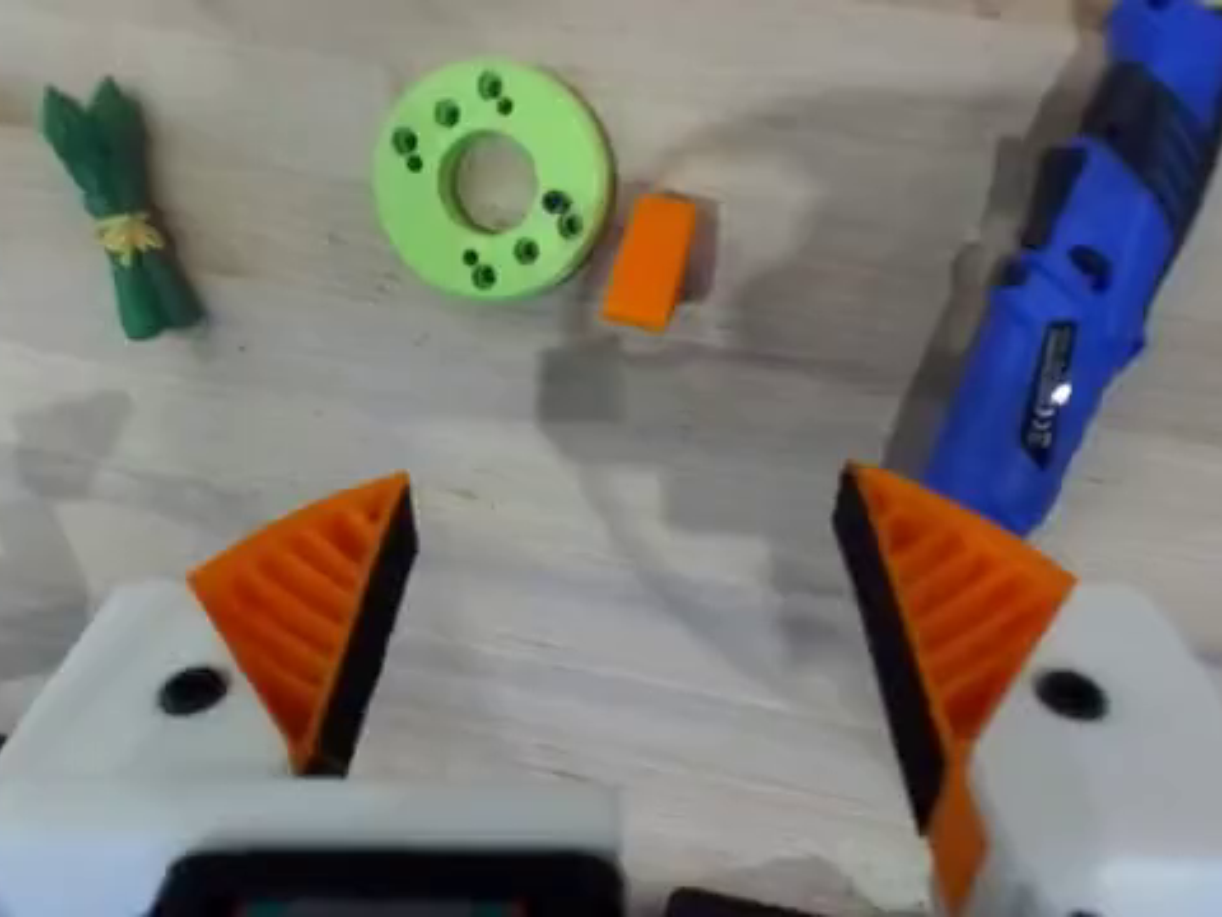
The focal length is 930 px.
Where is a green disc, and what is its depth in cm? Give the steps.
Location: (482, 98)
Edges: (493, 59), (493, 299)
Apparent span = 299 − 59 = 240 px
Real span ≈ 8.6 cm
Depth = focal length × real span / apparent span = 930 × 8.6 / 240 = 33.3 cm
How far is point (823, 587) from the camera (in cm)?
38.7
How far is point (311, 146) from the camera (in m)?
0.371
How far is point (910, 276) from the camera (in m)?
0.354
